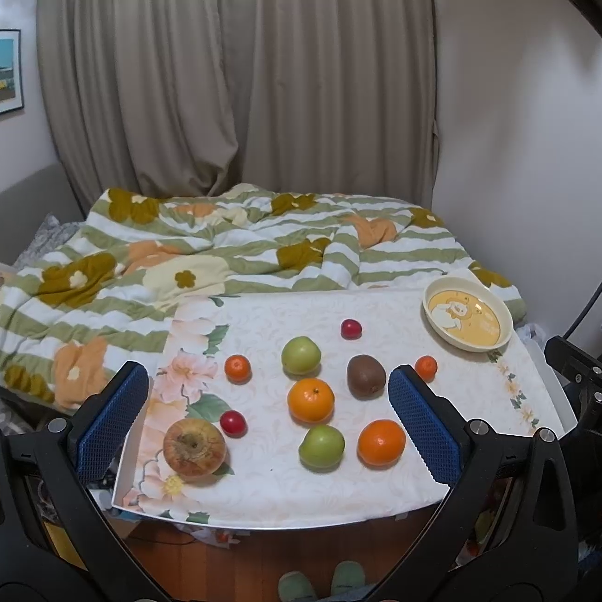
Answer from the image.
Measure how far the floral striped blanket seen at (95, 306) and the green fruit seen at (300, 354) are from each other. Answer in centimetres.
Around 75 cm
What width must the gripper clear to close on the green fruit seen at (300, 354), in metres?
Around 0.05 m
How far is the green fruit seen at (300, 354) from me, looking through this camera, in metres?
Around 0.37 m
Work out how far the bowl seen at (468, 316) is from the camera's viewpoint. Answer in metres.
Around 0.45 m
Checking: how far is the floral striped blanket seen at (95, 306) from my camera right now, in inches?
Around 32 in
